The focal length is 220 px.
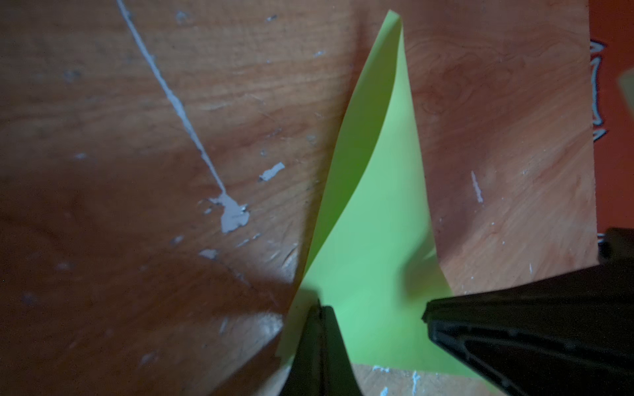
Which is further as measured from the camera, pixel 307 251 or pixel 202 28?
pixel 307 251

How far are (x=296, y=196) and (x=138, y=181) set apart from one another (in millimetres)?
51

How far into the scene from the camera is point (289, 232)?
89 mm

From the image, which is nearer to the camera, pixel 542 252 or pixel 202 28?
pixel 202 28

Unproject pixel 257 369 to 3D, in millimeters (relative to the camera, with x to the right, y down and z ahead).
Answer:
(-23, 62, 84)

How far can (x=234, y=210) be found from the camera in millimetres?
78

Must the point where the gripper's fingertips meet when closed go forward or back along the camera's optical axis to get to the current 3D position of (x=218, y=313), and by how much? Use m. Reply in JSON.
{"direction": "back", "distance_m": 0.020}

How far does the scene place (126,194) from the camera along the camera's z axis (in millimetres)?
62

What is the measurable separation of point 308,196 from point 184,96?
5.3 centimetres

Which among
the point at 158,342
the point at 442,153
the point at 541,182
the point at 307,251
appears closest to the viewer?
the point at 158,342

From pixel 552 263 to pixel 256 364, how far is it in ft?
1.18

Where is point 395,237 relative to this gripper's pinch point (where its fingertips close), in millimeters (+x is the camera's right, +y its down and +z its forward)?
(42, -28, 24)

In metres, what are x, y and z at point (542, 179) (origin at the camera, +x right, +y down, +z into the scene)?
(0.246, -0.015, 0.243)

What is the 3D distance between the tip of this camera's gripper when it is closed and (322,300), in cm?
0.7

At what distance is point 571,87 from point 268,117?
0.43 metres

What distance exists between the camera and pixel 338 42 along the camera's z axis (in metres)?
0.10

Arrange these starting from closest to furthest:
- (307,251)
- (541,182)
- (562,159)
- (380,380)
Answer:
(307,251) < (380,380) < (541,182) < (562,159)

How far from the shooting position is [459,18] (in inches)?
5.88

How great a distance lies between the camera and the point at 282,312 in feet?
0.29

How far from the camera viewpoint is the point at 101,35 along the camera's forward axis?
0.06 metres

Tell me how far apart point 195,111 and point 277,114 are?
1.10 inches

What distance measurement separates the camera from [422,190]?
131 mm

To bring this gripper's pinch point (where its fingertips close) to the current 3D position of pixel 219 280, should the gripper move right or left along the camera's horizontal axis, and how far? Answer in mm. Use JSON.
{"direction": "left", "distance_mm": 34}

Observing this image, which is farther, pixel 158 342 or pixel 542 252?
pixel 542 252

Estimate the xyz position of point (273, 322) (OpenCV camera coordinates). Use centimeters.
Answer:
(-1.7, 4.7, 8.7)

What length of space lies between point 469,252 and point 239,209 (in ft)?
0.55

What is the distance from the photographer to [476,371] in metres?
0.11
